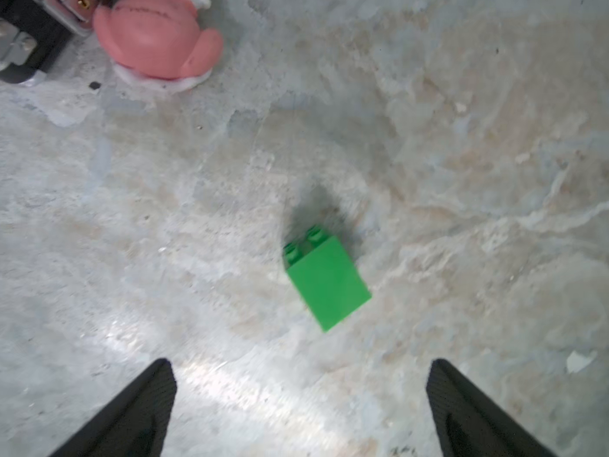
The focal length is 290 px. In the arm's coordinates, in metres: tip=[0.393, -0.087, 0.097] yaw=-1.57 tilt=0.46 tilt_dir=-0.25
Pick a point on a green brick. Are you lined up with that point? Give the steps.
Green brick: pixel (326, 283)
Spot straight below the gripper: (283, 284)
Error right in the image ≈ 0.021 m
Error up in the image ≈ 0.008 m
Image right, in the arm's axes = (cos(yaw), sin(yaw)) = (cos(-1.57), sin(-1.57)) = (0.001, -1.000)
Image up, in the arm's axes = (-sin(yaw), cos(yaw)) = (1.000, 0.001)
Move = error right × image right + error up × image up = 0.021 × (0.001, -1.000) + 0.008 × (1.000, 0.001) = (0.008, -0.021) m
Target = tip + move = (0.393, -0.087) + (0.008, -0.021) = (0.401, -0.108) m
Length of the move = √(0.008² + (-0.021)²) = 0.022 m
Lined up (within 0.02 m)? 0.022 ≥ 0.02, so no
